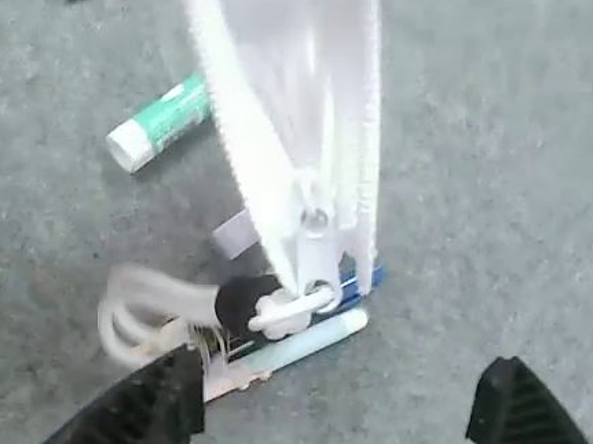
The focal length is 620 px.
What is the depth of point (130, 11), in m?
0.30
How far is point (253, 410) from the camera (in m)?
0.30
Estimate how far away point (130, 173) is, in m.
0.29
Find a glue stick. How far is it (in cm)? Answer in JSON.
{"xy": [158, 121], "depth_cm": 28.1}
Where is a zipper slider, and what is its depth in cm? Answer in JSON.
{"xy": [306, 242], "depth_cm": 13.8}
